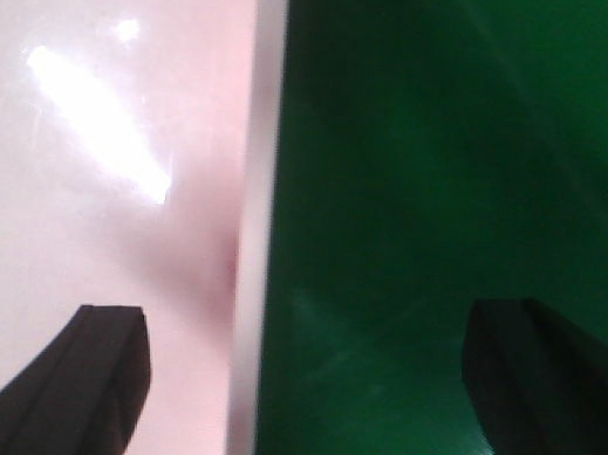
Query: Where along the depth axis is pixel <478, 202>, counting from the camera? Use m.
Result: Its depth is about 0.192 m.
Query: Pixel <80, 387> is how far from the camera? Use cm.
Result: 9.6 cm.
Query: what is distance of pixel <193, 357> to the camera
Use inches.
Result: Roughly 7.8 in.
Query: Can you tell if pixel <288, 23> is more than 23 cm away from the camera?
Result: No.
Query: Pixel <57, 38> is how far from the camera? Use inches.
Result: It's roughly 7.2 in from the lens.
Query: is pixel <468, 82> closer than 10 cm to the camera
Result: No.
